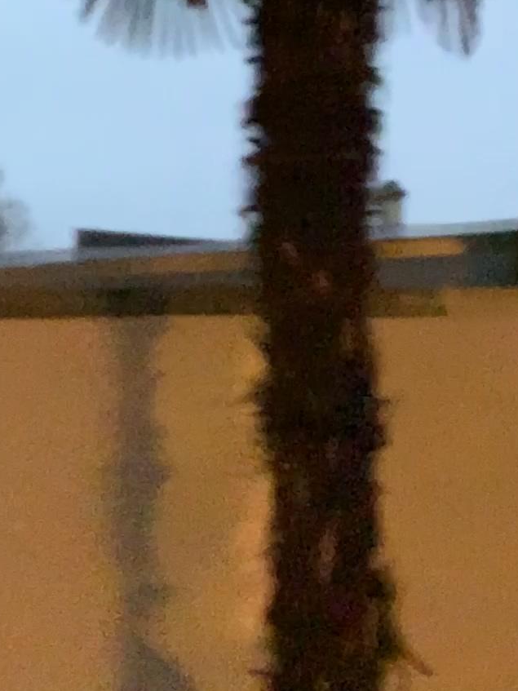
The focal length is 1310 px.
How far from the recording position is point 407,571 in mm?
3775

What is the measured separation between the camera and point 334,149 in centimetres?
319

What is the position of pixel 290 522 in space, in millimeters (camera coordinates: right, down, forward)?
(76, 400, 3083)

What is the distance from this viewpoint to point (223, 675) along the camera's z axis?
3688 millimetres

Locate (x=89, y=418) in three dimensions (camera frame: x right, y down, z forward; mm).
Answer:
(-481, 202, 3839)

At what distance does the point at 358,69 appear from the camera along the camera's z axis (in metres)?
3.24

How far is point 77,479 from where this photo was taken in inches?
150

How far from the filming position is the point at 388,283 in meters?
3.32

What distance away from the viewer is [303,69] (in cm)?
325

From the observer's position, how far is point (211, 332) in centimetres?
391

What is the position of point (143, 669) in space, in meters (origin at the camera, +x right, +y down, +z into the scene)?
(-0.30, 0.86, 3.69)

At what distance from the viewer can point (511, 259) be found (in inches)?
155
